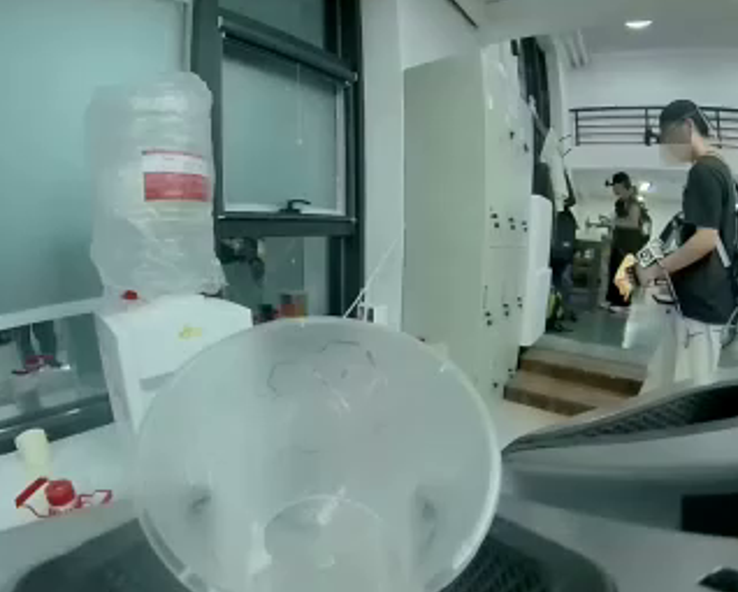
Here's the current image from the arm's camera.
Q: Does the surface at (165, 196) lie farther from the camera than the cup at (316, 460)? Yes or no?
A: Yes
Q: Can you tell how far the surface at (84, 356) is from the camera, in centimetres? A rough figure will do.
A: About 99 cm.
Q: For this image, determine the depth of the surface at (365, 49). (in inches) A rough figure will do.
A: Looks like 67 in.
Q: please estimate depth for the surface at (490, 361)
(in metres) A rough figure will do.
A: Close to 1.81 m.
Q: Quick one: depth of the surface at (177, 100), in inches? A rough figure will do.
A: Roughly 23 in from the viewpoint.
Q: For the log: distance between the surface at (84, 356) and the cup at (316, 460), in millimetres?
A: They're about 1345 mm apart.
